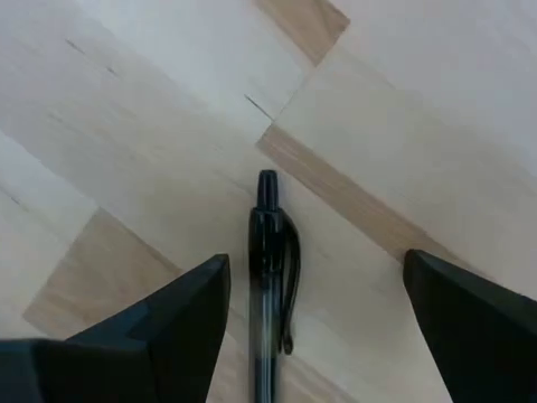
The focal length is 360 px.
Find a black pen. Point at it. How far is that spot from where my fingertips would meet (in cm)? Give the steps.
Where the fingertips would meet: at (317, 269), depth ≈ 11.0 cm
Black pen: at (271, 281), depth ≈ 10.4 cm
Forward = object depth − fingertip depth = 10.4 − 11.0 = -0.6 cm
Right of the fingertips ≈ -1.4 cm
Down from the fingertips ≈ 0.3 cm
Distance = √(forward² + right² + down²) = √((-0.6)² + (-1.4)² + 0.3²) = 1.6 cm
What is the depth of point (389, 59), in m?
0.098
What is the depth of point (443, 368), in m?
0.087
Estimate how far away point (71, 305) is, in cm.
11.3
